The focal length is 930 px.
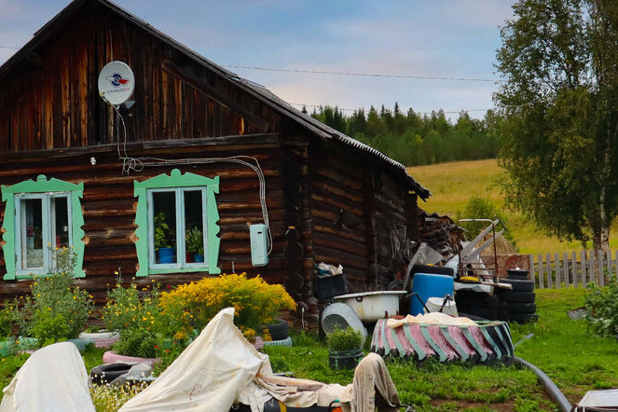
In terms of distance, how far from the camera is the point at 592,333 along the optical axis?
58.7 feet

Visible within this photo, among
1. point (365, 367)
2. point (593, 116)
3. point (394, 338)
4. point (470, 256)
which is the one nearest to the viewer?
point (365, 367)

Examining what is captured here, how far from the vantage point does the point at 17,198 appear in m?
18.0

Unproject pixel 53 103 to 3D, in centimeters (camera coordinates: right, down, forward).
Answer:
(-502, -201, 1799)

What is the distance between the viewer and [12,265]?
1798 centimetres

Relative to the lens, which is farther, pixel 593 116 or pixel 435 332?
pixel 593 116

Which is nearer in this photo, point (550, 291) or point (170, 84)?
point (170, 84)

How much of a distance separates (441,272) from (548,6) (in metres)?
15.2

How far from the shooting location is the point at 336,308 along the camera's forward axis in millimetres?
16076

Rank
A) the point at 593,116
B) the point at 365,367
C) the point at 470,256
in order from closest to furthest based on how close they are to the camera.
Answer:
the point at 365,367, the point at 470,256, the point at 593,116

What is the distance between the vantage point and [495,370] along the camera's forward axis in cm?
1330

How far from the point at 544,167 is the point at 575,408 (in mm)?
24562

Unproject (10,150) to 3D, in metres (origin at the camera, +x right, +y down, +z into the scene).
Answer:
(-5.89, -1.09, 18.07)

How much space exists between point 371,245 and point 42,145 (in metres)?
7.31

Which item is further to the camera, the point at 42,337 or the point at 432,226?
the point at 432,226

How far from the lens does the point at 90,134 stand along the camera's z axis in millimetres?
17781

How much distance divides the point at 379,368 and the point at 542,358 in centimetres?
628

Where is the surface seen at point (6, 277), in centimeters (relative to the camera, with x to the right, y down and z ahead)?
(-590, 139, 1795)

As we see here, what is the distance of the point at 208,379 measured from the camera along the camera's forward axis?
395 inches

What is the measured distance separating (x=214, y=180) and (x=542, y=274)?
50.3 feet

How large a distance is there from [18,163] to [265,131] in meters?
5.08

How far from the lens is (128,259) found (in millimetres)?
17488

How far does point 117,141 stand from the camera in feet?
57.6
